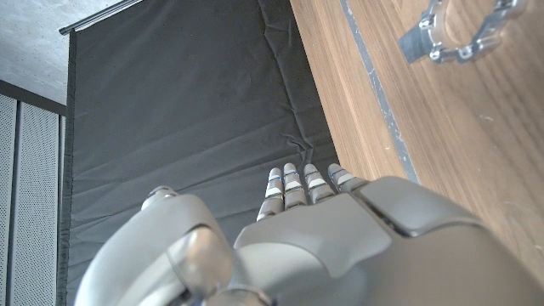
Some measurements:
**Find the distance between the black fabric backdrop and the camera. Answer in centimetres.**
Maybe 60.2 cm.

